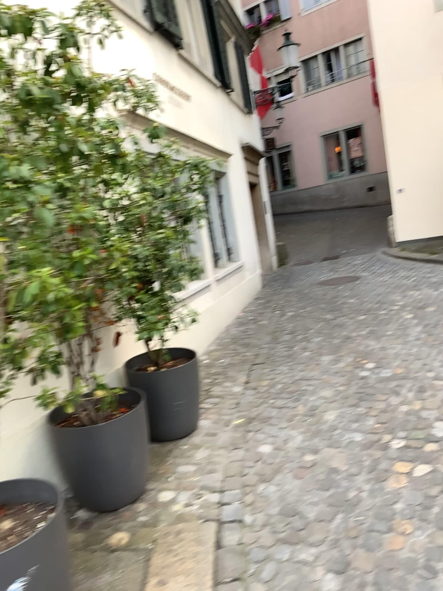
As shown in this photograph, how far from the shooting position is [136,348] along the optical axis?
3.93 metres

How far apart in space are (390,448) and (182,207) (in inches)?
72.0

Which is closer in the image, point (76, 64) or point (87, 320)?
point (76, 64)

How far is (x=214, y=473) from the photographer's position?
292 cm

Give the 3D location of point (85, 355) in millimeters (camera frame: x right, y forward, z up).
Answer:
(-759, 2736, -342)

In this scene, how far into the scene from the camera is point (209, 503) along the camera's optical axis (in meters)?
2.63

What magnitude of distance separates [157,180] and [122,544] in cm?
186

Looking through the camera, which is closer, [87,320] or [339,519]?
[339,519]

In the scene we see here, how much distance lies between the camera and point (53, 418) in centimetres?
257

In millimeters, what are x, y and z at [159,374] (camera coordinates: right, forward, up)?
(-419, 3275, -532)

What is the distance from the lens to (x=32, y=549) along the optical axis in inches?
66.6

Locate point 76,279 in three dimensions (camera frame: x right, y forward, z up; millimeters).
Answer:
(-626, 2113, 62)

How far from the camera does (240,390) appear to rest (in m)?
4.18

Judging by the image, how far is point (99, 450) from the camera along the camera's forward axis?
257 cm

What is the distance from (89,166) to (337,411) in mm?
2377

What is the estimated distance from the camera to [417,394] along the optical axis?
3494 mm

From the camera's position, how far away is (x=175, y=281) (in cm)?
303

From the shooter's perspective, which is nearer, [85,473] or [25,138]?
[25,138]

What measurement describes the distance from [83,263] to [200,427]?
6.20ft

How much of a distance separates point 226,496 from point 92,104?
2.05 metres

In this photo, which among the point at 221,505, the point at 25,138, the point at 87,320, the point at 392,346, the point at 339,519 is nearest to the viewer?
the point at 25,138

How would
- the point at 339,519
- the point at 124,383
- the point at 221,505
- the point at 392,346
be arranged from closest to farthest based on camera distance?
1. the point at 339,519
2. the point at 221,505
3. the point at 124,383
4. the point at 392,346

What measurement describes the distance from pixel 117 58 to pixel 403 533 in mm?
4456
